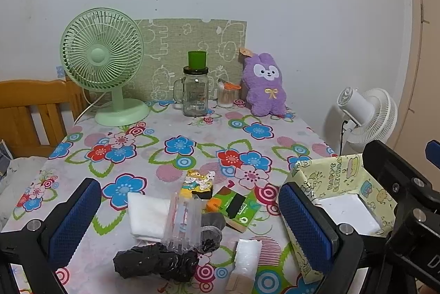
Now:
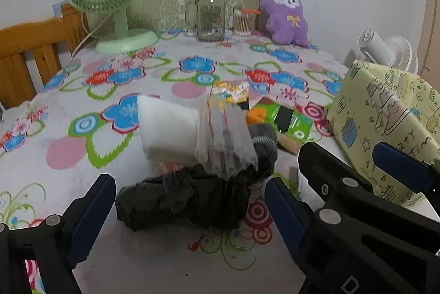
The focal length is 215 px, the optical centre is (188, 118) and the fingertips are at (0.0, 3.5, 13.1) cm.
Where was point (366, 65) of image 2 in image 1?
[310, 162]
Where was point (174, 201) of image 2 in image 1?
[147, 265]
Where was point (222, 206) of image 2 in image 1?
[178, 269]
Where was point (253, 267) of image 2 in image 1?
out of view
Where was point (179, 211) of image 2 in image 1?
[150, 270]
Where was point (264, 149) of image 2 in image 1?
[210, 234]
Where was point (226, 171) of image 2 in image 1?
[181, 249]
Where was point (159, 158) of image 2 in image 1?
[141, 238]
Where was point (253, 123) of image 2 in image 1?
[209, 211]
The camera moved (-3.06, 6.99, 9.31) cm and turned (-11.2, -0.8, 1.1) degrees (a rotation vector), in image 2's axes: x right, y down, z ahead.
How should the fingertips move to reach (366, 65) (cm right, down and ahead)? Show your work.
Match in image 1: (310, 162)
Lens distortion: too large to triangulate
Depth ≈ 18.2 cm
Right of the camera ≈ 21.0 cm
Down from the camera ≈ -6.3 cm
Offset = (right, down, depth) - fingertips = (21.0, -6.3, 18.2) - (0.0, 3.5, 13.1) = (21.0, -9.8, 5.1) cm
Would closing now pinch that exact spot? no
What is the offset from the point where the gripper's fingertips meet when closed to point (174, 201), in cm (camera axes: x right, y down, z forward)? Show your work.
Match in image 1: (147, 265)
Lens distortion: too large to triangulate
Depth ≈ 13.6 cm
Right of the camera ≈ -1.0 cm
Down from the camera ≈ 5.5 cm
Offset = (right, down, depth) - fingertips = (-1.0, 5.5, 13.6) - (0.0, 3.5, 13.1) = (-1.0, 2.0, 0.5) cm
Would closing now pinch that exact spot? no
